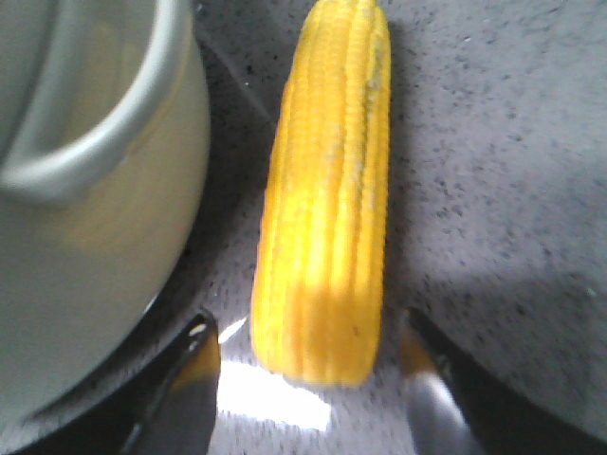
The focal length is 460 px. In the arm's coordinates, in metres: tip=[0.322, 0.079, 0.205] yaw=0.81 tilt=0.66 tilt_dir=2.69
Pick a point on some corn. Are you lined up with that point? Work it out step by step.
Corn: pixel (319, 274)
Going straight down, the gripper lands at: (336, 342)
Error right in the image ~ -0.004 m
Error up in the image ~ 0.023 m
Image right, in the arm's axes = (cos(yaw), sin(yaw)) = (cos(0.81), sin(0.81)) = (0.689, 0.724)
Image up, in the arm's axes = (-sin(yaw), cos(yaw)) = (-0.724, 0.689)
Move = error right * image right + error up * image up = -0.004 * (0.689, 0.724) + 0.023 * (-0.724, 0.689) = (-0.019, 0.013) m
Target = tip + move = (0.322, 0.079) + (-0.019, 0.013) = (0.303, 0.092) m
Length of the move = sqrt((-0.019)**2 + 0.013**2) = 0.023 m
Lined up (within 0.02 m)? 0.023 >= 0.02, so no
